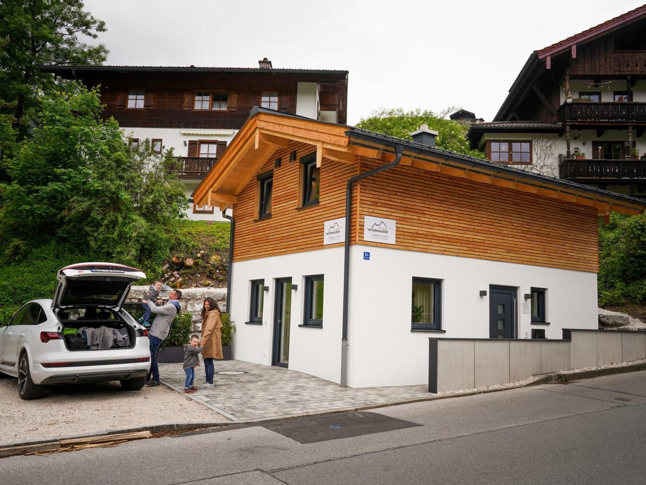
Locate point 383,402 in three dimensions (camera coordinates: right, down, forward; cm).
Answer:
(98, 261, 905)

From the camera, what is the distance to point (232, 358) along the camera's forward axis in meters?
15.1

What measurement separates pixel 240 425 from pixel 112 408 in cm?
208

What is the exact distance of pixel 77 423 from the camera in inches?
284

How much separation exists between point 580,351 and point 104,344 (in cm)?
971

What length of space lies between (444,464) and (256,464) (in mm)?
1866

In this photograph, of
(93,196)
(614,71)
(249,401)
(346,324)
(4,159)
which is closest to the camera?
(249,401)

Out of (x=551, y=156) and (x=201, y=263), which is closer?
(x=201, y=263)

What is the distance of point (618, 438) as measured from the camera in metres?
6.47

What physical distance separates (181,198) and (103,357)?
1460 cm

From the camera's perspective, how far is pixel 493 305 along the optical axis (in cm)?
1298

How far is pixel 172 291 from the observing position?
1022cm

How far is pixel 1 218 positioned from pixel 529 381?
2250cm

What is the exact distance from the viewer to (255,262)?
1485cm

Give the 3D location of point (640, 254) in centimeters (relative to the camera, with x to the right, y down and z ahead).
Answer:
(1110, 43, 1939)

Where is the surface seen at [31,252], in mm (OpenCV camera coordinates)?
(-11180, 374, 21328)

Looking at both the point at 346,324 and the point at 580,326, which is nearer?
the point at 346,324

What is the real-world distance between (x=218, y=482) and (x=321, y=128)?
750cm

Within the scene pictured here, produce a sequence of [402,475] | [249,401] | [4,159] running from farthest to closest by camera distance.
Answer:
[4,159], [249,401], [402,475]

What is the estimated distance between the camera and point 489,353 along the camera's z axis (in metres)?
10.5

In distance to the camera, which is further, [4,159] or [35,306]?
[4,159]

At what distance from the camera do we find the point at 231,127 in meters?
31.3

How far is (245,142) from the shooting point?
13.9 m
